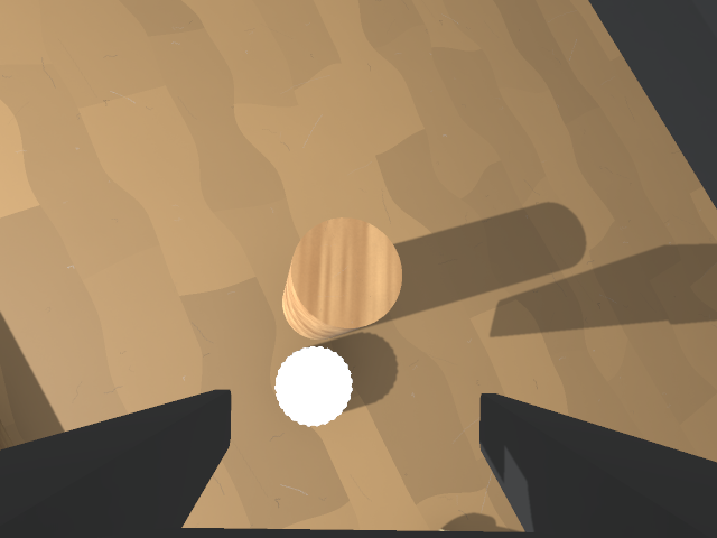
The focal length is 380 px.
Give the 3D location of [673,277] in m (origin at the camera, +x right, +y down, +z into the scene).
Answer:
(0.224, 0.006, 0.271)

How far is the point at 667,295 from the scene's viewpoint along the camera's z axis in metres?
0.266

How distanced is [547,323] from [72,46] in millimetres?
318

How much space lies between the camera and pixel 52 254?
185 mm

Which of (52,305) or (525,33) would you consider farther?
(525,33)

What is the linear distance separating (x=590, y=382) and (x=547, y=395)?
0.108 ft

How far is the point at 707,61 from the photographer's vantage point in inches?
69.00

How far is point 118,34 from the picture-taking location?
218mm

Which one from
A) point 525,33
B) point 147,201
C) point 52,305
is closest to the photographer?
point 52,305

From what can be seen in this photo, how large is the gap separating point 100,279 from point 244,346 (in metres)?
0.077

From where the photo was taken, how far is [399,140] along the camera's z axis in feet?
0.803

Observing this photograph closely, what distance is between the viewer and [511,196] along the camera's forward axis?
255mm

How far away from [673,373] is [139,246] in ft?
1.099

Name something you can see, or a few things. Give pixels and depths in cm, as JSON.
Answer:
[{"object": "cylinder", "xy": [341, 279], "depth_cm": 13.5}, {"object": "cap", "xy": [314, 386], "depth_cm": 18.3}]

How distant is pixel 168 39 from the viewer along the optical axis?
0.224 m

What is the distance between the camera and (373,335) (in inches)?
8.34

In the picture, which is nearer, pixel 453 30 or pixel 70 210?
pixel 70 210

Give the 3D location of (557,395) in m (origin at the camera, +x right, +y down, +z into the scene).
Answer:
(0.119, 0.076, 0.229)
